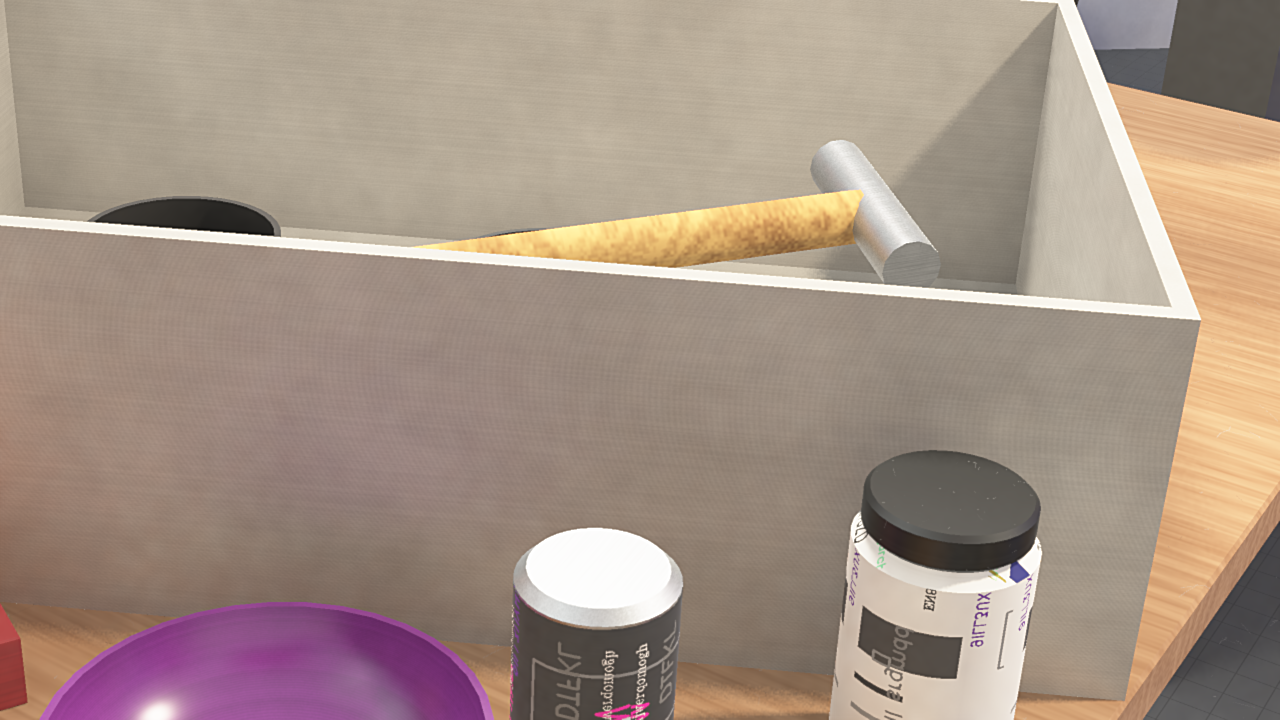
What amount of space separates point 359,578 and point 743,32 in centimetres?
42.9

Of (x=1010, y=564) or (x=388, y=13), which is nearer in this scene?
(x=1010, y=564)

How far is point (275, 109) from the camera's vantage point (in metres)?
1.12

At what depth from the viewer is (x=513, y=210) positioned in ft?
3.74

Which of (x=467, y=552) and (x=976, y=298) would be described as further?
(x=467, y=552)

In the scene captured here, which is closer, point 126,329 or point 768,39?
point 126,329

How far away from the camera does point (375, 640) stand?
0.75m

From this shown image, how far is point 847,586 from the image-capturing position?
2.318ft

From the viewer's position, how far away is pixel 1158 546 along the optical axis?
2.940 ft

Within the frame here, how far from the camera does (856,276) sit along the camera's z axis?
1.14 meters

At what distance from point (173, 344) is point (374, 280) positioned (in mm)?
85

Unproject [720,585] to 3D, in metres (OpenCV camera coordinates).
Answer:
(0.032, 0.089, 0.781)

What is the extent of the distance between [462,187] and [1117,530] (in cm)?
50.4

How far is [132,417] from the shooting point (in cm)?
76.7

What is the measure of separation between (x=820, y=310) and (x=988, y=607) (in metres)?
0.12

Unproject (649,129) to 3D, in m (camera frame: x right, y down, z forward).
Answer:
(0.005, -0.130, 1.112)

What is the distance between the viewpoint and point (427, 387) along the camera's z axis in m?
0.75
